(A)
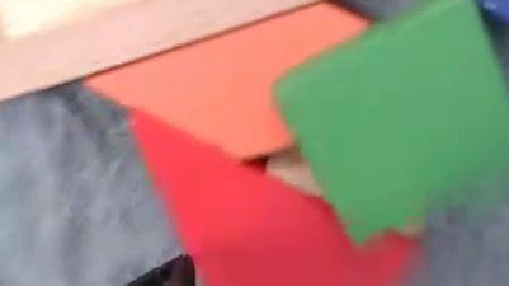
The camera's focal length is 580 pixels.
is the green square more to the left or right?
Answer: right
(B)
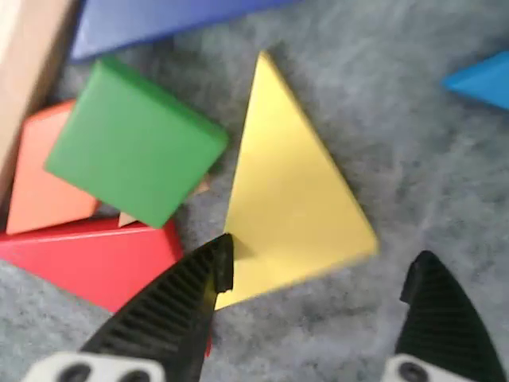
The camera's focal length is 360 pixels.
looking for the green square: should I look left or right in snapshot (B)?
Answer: left
